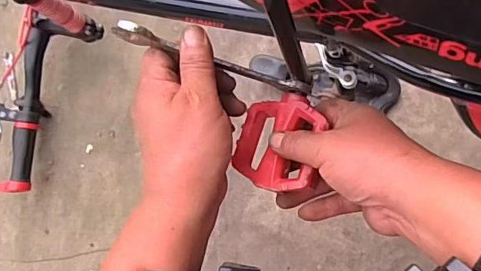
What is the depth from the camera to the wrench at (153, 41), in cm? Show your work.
Opposite edges: (112, 26), (302, 95)
Actual span across the view ≈ 15.3 cm
Span in pixels = sqrt((302 - 112)^2 + (95 - 26)^2) = 202 px
Focal length ≈ 460 px
Depth = focal length * actual span / span in pixels = 460 * 15.3 / 202 = 34.8 cm
